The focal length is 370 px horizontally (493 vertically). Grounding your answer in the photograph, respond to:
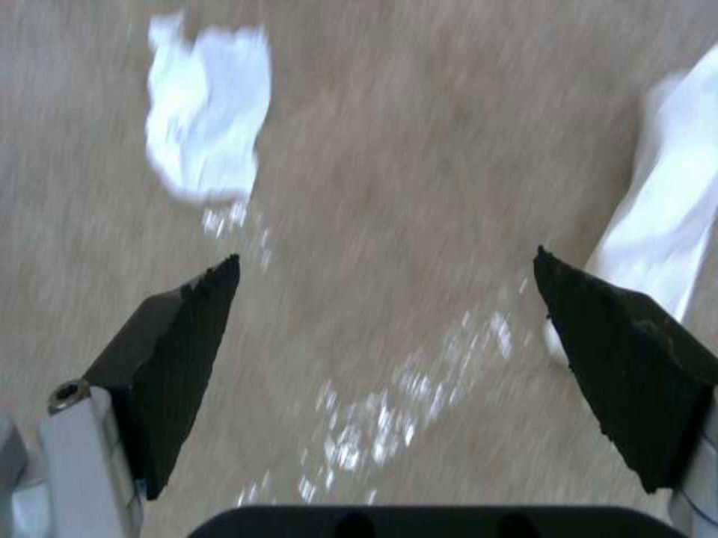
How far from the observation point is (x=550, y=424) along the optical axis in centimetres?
29.0

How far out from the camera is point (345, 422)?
267mm

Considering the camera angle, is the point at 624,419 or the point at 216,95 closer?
the point at 624,419

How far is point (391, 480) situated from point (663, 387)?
0.721 feet

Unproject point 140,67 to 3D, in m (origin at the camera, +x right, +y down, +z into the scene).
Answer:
(-0.172, -0.118, 0.279)

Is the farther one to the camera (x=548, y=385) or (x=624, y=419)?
(x=548, y=385)

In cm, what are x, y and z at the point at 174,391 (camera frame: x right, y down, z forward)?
(-4.4, 2.2, 8.4)

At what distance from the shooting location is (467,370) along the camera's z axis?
285 millimetres

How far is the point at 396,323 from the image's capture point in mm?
281

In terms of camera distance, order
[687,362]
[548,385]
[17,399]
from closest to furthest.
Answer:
[687,362], [17,399], [548,385]

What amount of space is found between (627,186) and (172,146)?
15.18 inches

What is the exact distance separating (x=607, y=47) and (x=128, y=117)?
1.384 feet

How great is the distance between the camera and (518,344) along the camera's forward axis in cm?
29.4

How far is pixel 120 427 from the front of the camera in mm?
71

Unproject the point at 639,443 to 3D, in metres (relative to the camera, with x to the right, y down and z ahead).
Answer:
(0.063, 0.029, 0.081)

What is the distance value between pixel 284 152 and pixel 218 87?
0.061 meters

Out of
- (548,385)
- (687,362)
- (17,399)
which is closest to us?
(687,362)

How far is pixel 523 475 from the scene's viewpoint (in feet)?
0.924

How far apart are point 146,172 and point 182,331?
0.223 metres

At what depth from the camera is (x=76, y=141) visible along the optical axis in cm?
26.3

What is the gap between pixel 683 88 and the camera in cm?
28.1

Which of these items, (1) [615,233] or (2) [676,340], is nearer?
(2) [676,340]

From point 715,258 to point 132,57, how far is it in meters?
0.518
